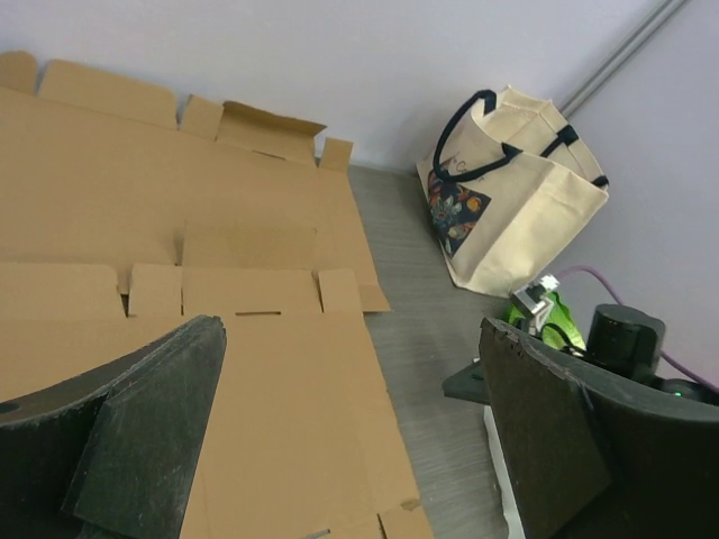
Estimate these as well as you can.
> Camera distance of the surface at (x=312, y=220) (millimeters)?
712 mm
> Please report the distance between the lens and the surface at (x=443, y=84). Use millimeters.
808 mm
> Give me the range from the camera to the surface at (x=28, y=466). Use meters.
0.061 m
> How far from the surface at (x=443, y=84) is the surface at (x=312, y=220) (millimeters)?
361 mm
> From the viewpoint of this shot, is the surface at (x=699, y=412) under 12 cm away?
yes
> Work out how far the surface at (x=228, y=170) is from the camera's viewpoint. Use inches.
26.8 in
